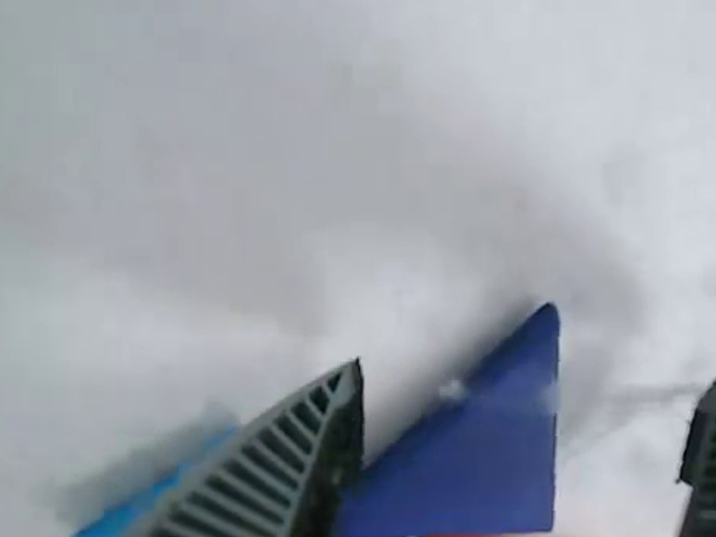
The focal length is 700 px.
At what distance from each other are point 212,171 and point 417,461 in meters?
0.065

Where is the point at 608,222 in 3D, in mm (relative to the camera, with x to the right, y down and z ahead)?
(44, -8, 122)

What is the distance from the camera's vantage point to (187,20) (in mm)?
113

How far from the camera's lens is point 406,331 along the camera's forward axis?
133mm

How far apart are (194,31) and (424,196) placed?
0.046 metres

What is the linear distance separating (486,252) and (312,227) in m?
0.032

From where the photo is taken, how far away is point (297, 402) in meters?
0.111

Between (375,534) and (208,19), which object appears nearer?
(208,19)

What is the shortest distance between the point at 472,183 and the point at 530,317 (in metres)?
0.028

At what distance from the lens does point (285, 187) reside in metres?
0.123

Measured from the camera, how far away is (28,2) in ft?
0.372

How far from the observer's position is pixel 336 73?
4.52 inches

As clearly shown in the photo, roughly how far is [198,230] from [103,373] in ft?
0.120

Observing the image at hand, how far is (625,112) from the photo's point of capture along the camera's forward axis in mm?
114

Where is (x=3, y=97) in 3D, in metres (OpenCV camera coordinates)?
(-0.058, -0.028, 0.120)

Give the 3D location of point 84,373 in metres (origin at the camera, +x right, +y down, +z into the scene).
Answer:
(-0.053, 0.020, 0.141)

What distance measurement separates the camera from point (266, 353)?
0.447ft

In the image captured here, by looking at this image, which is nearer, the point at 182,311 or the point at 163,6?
the point at 163,6

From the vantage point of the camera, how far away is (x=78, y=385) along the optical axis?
142mm
